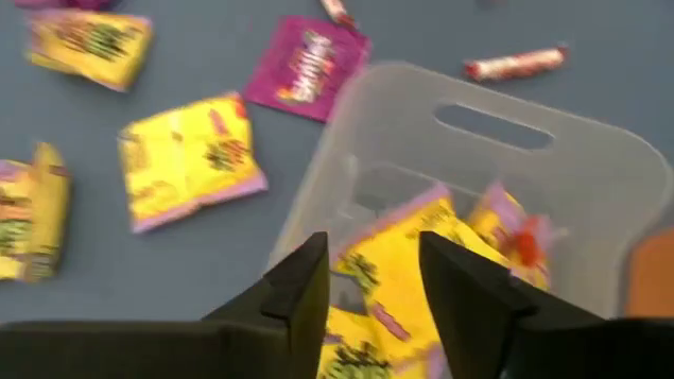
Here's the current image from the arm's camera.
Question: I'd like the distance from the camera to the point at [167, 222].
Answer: Roughly 210 mm.

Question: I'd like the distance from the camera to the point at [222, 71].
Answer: Roughly 249 mm.

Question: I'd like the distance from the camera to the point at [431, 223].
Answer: Roughly 168 mm.

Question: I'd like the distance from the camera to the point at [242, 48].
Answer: Roughly 257 mm.

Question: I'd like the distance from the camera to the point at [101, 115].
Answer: Roughly 236 mm.

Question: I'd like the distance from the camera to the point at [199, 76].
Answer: Roughly 247 mm.

